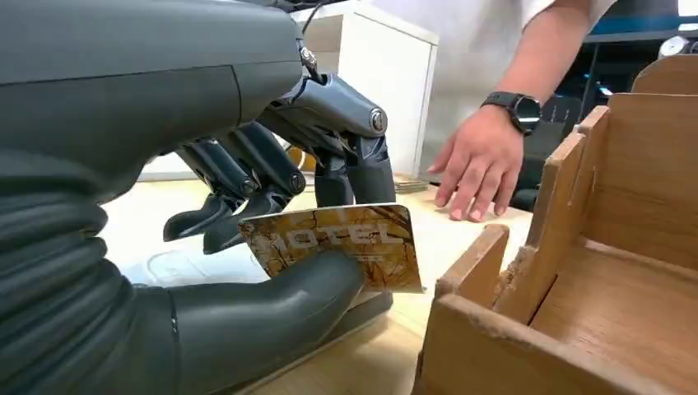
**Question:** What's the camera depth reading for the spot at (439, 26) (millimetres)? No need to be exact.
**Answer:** 593 millimeters.

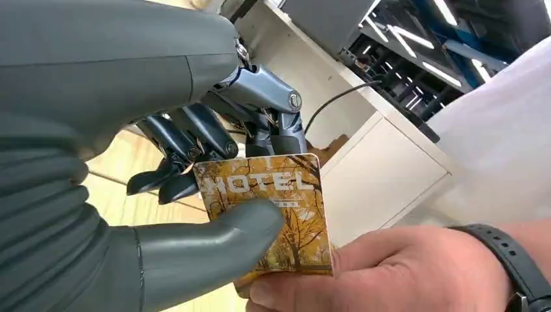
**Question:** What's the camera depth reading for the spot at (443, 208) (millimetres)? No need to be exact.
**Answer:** 473 millimeters.

